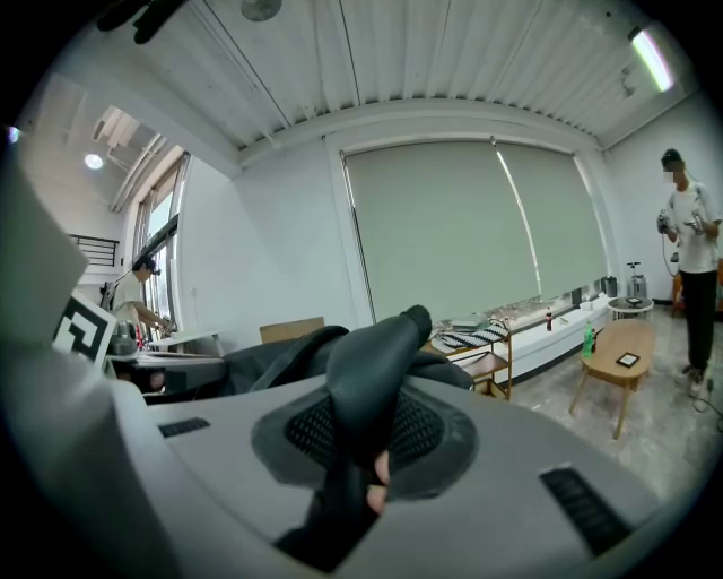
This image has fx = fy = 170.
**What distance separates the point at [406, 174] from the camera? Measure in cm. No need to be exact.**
Its depth is about 141 centimetres.

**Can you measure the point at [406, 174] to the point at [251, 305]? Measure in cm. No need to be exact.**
It comes to 189 centimetres.

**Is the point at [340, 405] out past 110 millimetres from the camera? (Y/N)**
N

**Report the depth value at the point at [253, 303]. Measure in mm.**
Close to 1372 millimetres.

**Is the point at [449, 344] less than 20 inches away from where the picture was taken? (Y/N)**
N

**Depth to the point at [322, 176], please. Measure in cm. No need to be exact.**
The depth is 132 centimetres.

